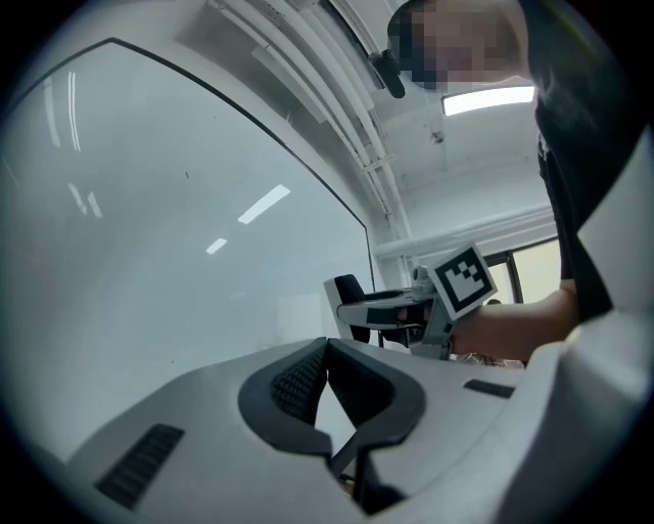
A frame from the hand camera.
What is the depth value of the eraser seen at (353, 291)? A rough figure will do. The camera is 22 centimeters from the eraser seen at (353, 291).
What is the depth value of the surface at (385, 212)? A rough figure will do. The camera is 237 centimeters from the surface at (385, 212).
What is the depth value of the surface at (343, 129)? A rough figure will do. The camera is 120 centimeters from the surface at (343, 129).
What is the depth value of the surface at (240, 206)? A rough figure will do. The camera is 25 centimeters from the surface at (240, 206).
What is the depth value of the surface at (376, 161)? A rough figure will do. The camera is 153 centimeters from the surface at (376, 161).
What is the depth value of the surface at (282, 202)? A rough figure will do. The camera is 34 centimeters from the surface at (282, 202).
